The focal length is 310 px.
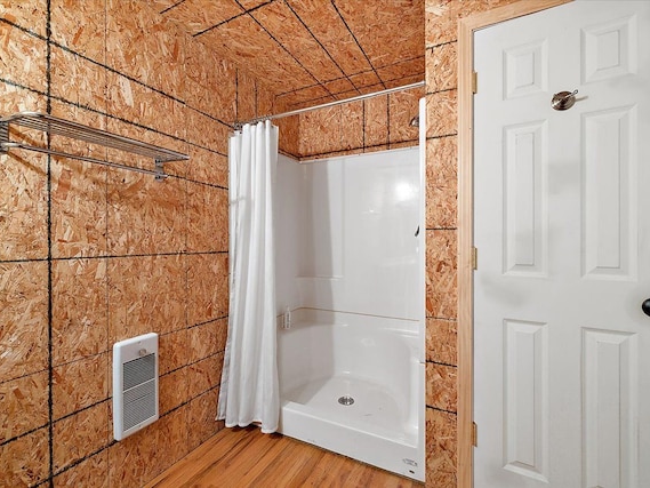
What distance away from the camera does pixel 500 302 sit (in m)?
1.27

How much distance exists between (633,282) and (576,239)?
0.70 ft

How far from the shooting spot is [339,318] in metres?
2.69

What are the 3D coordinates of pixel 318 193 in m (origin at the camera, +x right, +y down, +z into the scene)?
(-0.07, -0.46, 2.83)

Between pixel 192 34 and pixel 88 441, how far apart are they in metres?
2.16

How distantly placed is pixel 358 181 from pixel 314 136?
24.9 inches

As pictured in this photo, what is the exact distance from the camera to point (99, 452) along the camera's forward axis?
1380mm

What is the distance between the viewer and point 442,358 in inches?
54.3

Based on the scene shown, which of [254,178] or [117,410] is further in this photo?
[254,178]

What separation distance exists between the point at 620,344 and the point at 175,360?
200 centimetres

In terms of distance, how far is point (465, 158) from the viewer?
1.31 meters

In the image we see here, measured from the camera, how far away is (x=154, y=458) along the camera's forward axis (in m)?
1.61

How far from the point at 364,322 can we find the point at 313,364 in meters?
0.55

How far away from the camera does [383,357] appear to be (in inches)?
97.0

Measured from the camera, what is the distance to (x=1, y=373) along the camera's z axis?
3.58 ft

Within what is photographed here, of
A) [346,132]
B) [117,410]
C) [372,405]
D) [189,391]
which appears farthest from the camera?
[346,132]

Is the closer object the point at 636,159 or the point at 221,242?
the point at 636,159

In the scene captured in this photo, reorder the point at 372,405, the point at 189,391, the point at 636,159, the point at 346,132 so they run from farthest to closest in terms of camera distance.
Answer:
the point at 346,132 > the point at 372,405 > the point at 189,391 > the point at 636,159

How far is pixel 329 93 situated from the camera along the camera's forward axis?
2582mm

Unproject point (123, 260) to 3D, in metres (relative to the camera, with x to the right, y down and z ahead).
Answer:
(-0.98, 0.08, 1.49)

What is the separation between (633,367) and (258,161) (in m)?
1.97

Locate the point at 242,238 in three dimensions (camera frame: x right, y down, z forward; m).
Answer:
(-0.54, -0.04, 2.00)
